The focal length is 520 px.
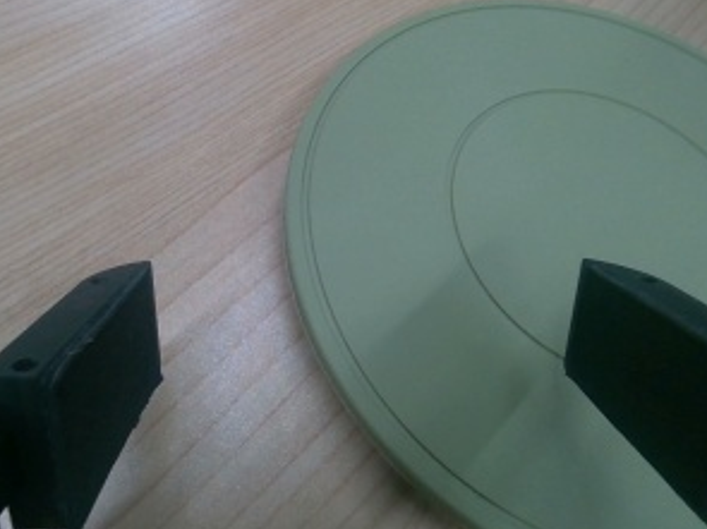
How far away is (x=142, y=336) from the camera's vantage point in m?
0.084

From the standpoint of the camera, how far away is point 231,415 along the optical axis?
111 mm

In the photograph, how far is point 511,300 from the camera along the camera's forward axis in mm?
126

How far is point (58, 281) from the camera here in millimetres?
115

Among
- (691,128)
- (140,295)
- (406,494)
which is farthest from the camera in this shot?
(691,128)

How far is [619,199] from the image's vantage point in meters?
0.146

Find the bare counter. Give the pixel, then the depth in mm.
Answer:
[39, 113], 133 mm

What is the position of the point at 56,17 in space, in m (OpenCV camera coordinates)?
(-0.090, -0.075, 0.148)

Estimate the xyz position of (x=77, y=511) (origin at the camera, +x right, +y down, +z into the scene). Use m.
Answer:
(-0.036, 0.032, 0.065)

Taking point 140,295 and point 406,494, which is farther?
point 406,494

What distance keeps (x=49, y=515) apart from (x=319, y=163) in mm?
95

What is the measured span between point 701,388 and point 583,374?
25mm

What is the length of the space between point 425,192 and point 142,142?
0.251 feet

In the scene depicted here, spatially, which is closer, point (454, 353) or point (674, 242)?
point (454, 353)

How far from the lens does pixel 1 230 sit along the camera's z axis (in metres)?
0.118

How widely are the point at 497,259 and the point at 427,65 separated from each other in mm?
63

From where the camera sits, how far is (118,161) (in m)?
0.132

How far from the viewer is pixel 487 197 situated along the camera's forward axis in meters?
0.138
